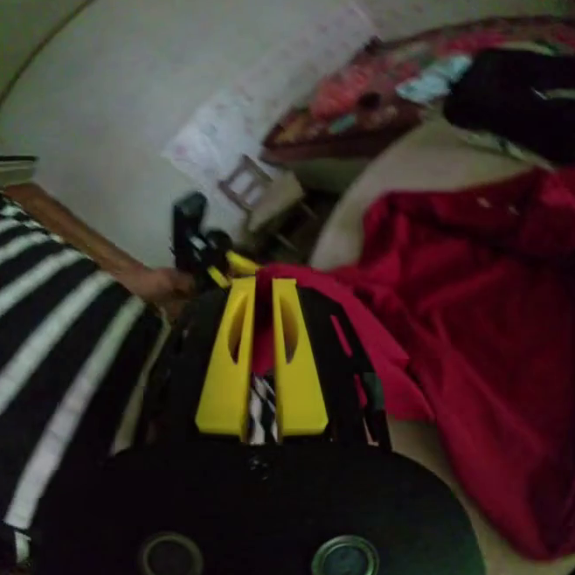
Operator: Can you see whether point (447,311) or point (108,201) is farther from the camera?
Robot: point (108,201)
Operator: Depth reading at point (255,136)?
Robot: ~1.64 m
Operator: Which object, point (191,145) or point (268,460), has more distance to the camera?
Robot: point (191,145)
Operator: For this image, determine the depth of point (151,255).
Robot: ~1.75 m
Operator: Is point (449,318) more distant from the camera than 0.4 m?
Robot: no
